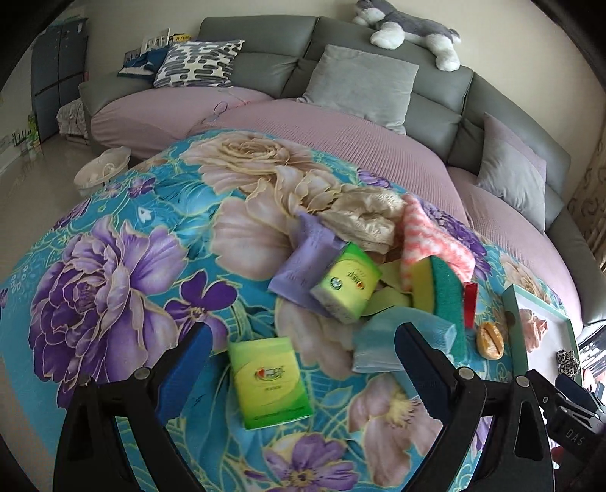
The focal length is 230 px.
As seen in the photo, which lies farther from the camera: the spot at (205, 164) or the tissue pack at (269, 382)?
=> spot at (205, 164)
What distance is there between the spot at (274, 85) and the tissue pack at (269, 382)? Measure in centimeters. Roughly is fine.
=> 115
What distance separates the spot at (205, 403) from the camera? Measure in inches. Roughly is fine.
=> 5
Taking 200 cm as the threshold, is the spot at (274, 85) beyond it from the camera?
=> no
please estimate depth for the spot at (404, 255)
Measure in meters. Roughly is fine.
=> 0.22
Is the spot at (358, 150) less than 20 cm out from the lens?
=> no
